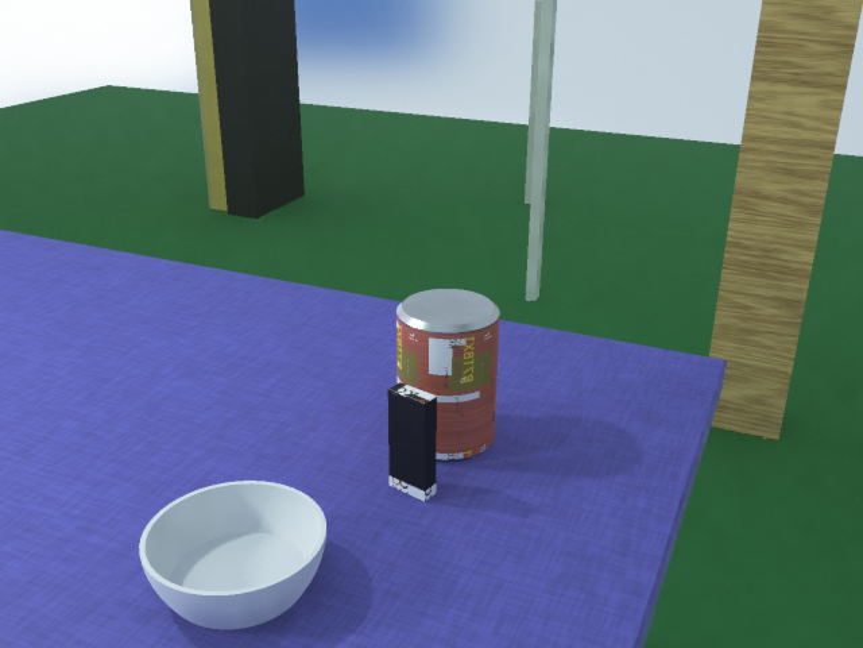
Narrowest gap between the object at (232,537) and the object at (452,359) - 11.6 cm
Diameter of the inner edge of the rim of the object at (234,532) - 10.0 cm
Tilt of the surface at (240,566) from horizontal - 0°
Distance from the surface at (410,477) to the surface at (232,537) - 12.4 cm
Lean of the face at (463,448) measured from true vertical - 0°
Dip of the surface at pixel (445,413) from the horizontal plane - 90°
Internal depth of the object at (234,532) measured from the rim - 3.0 cm
